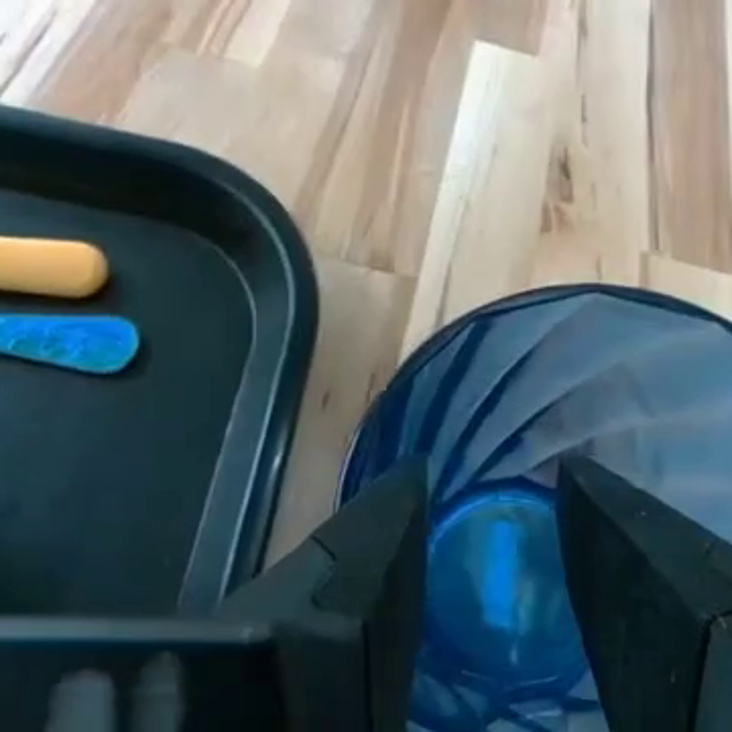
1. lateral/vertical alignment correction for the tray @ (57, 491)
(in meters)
0.126 meters to the left and 0.046 meters down should do it.
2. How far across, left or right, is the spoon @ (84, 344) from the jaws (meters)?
0.128 meters to the left, approximately.
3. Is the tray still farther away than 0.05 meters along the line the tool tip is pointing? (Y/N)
Y
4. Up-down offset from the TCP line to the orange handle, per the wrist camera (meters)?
0.013 meters up relative to the gripper axis.
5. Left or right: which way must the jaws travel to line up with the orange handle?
Left, I think.
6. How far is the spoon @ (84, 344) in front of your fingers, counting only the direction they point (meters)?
0.110 meters ahead.
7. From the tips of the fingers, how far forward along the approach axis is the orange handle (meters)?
0.122 meters in the pointing direction.
